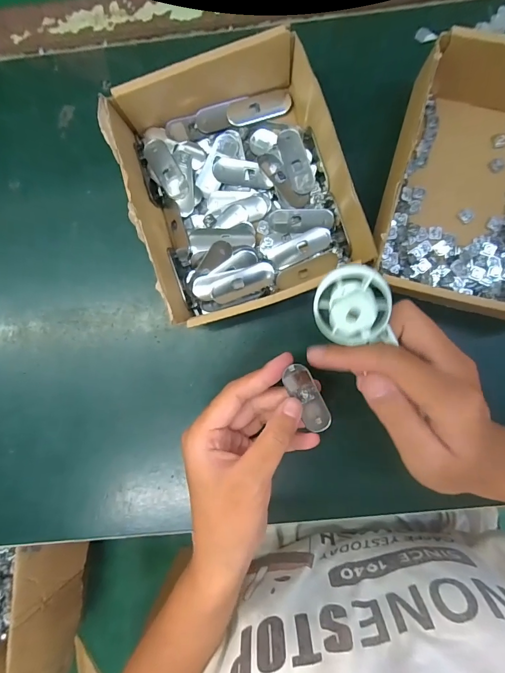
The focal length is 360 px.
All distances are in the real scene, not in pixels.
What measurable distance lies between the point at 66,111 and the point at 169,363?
22.0 centimetres

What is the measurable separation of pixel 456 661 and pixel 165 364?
258mm

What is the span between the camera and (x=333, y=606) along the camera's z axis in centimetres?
25.2

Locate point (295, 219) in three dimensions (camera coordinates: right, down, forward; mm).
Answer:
(34, -92, 283)

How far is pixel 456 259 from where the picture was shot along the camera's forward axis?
0.278 meters

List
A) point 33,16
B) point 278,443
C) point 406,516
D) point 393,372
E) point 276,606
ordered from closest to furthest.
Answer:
1. point 393,372
2. point 278,443
3. point 276,606
4. point 33,16
5. point 406,516

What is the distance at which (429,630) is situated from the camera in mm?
216

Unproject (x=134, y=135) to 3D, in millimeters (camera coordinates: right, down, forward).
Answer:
(-90, -153, 277)

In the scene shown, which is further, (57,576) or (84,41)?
(57,576)

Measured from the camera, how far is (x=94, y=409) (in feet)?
0.982

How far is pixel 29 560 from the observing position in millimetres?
728

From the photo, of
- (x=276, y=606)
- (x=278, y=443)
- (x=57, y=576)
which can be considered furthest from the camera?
(x=57, y=576)

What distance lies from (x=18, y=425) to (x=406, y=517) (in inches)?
14.81

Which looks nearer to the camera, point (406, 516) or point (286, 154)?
point (286, 154)

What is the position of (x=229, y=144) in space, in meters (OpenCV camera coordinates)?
(-0.018, -0.148, 0.279)

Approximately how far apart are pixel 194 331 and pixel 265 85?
7.65 inches

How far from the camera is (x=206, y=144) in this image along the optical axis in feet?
0.922

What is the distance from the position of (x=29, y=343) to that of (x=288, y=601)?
28.4cm

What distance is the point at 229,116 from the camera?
279mm

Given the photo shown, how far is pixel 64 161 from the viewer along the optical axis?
295 mm

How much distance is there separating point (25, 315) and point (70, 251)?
65mm

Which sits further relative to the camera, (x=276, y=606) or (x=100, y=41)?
(x=100, y=41)

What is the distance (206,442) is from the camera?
0.742ft
